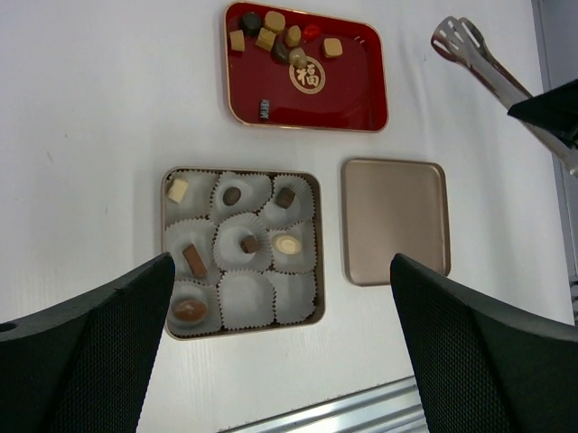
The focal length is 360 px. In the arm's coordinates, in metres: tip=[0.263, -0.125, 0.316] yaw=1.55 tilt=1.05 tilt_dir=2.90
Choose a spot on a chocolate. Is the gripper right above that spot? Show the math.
Chocolate: at (193, 259)
Spot straight below the gripper: (199, 264)
Error right in the image ≈ -0.006 m
Error up in the image ≈ 0.006 m
Image right, in the arm's axes = (cos(yaw), sin(yaw)) = (cos(1.55), sin(1.55)) = (0.021, 1.000)
Image up, in the arm's axes = (-sin(yaw), cos(yaw)) = (-1.000, 0.021)
Move = error right · image right + error up · image up = -0.006 · (0.021, 1.000) + 0.006 · (-1.000, 0.021) = (-0.006, -0.006) m
New position = tip + move = (0.263, -0.125) + (-0.006, -0.006) = (0.257, -0.131) m
Length of the move = √((-0.006)² + (-0.006)²) = 0.008 m
Lined up (within 0.02 m)? 0.008 < 0.02, so yes
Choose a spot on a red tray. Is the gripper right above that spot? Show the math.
Red tray: at (349, 103)
Spot straight below the gripper: (199, 264)
Error right in the image ≈ 0.210 m
Error up in the image ≈ 0.234 m
Image right, in the arm's axes = (cos(yaw), sin(yaw)) = (cos(1.55), sin(1.55)) = (0.021, 1.000)
Image up, in the arm's axes = (-sin(yaw), cos(yaw)) = (-1.000, 0.021)
Move = error right · image right + error up · image up = 0.210 · (0.021, 1.000) + 0.234 · (-1.000, 0.021) = (-0.230, 0.215) m
New position = tip + move = (0.263, -0.125) + (-0.230, 0.215) = (0.033, 0.090) m
Length of the move = √((-0.230)² + 0.215²) = 0.315 m
Lined up (within 0.02 m)? 0.315 ≥ 0.02, so no
